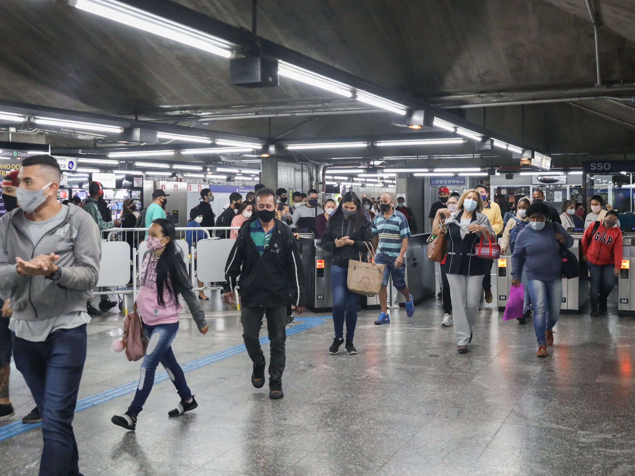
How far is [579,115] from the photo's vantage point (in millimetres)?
18015

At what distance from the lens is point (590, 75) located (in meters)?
9.18

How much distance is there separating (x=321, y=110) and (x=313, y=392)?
654 cm

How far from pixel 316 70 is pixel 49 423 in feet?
14.7

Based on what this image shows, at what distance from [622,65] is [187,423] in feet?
23.8

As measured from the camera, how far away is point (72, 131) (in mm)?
12263

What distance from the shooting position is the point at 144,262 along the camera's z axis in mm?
4901

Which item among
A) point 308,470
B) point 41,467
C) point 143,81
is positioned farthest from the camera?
point 143,81

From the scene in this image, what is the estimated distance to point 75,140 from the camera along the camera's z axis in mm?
18470

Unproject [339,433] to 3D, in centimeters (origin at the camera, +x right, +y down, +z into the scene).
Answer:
(15, 137, 460)

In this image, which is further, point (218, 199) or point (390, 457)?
point (218, 199)

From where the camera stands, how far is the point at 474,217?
7284 millimetres

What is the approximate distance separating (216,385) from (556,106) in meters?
14.3

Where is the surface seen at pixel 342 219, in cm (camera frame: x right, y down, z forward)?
(28, -21, 738)

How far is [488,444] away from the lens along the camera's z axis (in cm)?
434

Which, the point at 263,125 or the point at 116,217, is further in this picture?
the point at 116,217

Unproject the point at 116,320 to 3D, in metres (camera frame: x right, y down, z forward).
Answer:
(-3.01, 1.24, 9.74)

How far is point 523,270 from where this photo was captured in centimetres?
995

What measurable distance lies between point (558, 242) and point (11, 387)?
563cm

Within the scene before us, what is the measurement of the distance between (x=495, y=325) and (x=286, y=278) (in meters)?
4.51

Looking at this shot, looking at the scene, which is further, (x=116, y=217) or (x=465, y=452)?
(x=116, y=217)

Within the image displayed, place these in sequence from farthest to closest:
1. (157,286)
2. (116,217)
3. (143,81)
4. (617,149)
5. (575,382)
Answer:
(116,217), (617,149), (143,81), (575,382), (157,286)

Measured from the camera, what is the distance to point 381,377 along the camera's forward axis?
6.19 meters
